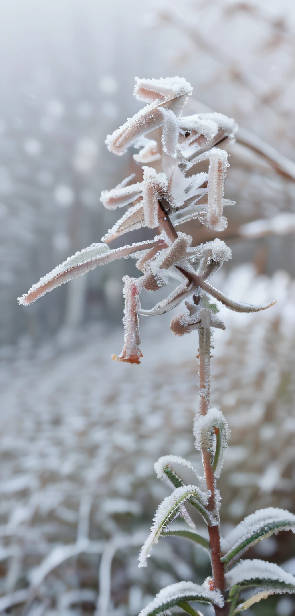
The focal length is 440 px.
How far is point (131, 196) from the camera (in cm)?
16.0
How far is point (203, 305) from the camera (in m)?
0.15
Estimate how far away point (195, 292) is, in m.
0.15
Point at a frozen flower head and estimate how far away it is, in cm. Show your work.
Pixel: (164, 212)
Edge pixels: (136, 363), (183, 79)
Size in the image = sqrt((183 - 136)^2 + (363 - 79)^2) = 288 px
Actual size ≈ 9.9 cm
Depth = focal length * actual size / size in the image = 440 * 9.9 / 288 = 15.1 cm
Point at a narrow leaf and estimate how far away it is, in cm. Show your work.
Pixel: (82, 266)
Edge pixels: (18, 297), (162, 240)
Size in the image = sqrt((162 - 18)^2 + (297 - 240)^2) = 155 px
Actual size ≈ 5.3 cm
Depth = focal length * actual size / size in the image = 440 * 5.3 / 155 = 15.0 cm
